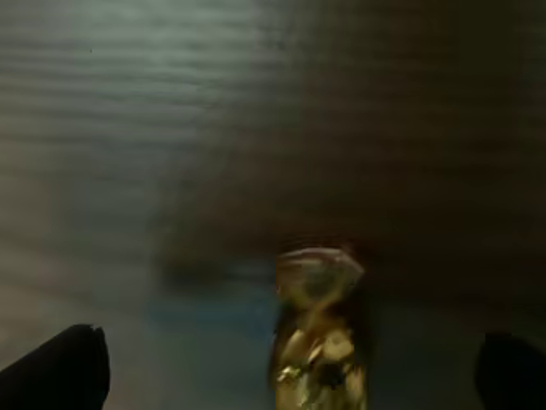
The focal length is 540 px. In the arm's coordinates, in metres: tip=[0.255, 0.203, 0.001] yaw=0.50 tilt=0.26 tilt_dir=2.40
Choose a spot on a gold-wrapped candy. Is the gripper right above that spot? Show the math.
Gold-wrapped candy: pixel (318, 355)
Where the gripper would land: (306, 294)
Offset right in the image ≈ 0.003 m
Offset up in the image ≈ -0.011 m
Image right, in the arm's axes = (cos(yaw), sin(yaw)) = (cos(0.50), sin(0.50)) = (0.878, 0.479)
Image up, in the arm's axes = (-sin(yaw), cos(yaw)) = (-0.479, 0.878)
Move = offset right × image right + offset up × image up = 0.003 × (0.878, 0.479) + (-0.011) × (-0.479, 0.878) = (0.008, -0.008) m
Goal = tip + move = (0.255, 0.203) + (0.008, -0.008) = (0.263, 0.195) m
Length of the move = √(0.008² + (-0.008)²) = 0.011 m
Lined up (within 0.02 m)? 0.011 < 0.02, so yes
